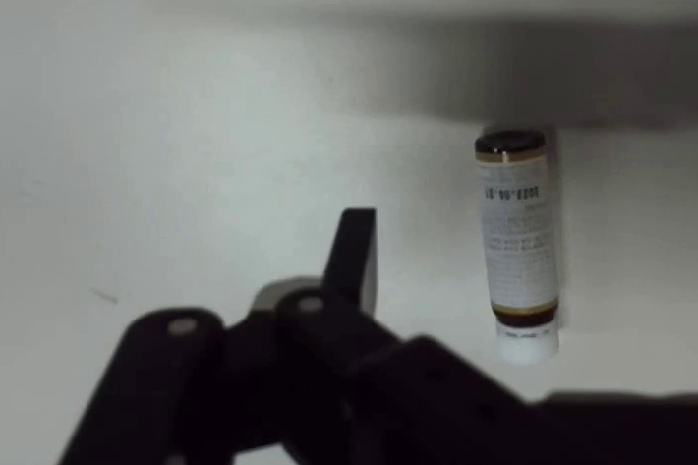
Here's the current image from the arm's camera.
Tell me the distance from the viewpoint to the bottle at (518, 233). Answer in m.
About 0.249 meters.

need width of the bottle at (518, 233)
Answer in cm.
About 2.4 centimeters, judging by the image.

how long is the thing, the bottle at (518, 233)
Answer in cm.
It measures roughly 8.5 centimeters.

